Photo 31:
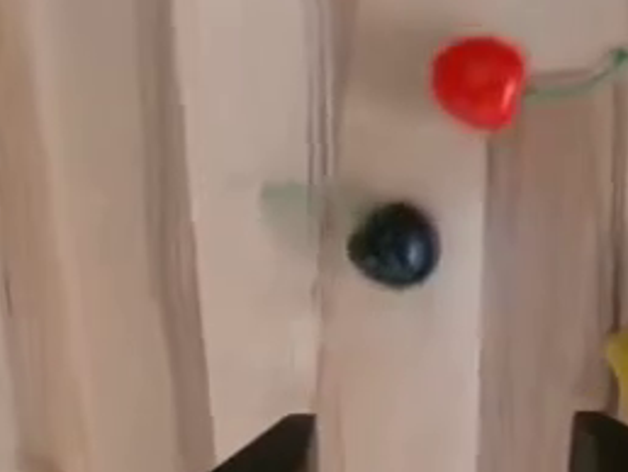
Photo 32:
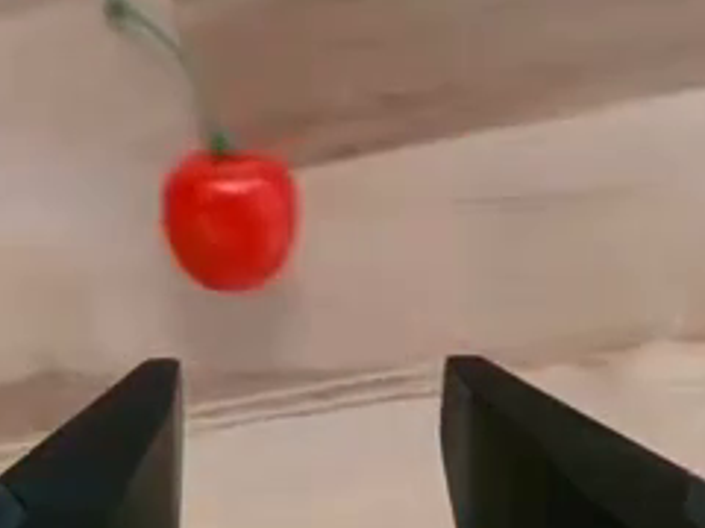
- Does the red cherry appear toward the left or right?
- Left.
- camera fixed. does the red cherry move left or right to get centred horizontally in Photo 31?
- Left.
